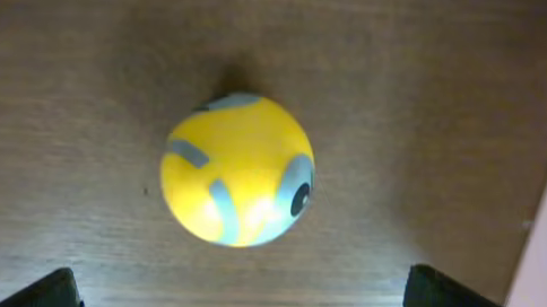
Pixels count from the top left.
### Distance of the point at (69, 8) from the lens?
The depth is 16.2 centimetres.

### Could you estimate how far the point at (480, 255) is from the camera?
About 19.6 centimetres.

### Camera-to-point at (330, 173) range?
Close to 18.2 centimetres.

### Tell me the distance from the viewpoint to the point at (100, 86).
Roughly 17.1 centimetres from the viewpoint.

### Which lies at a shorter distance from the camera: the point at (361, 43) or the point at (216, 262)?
The nearer one is the point at (361, 43).

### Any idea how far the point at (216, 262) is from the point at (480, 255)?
They're about 13.8 centimetres apart.

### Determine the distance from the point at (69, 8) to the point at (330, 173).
Roughly 14.5 centimetres.

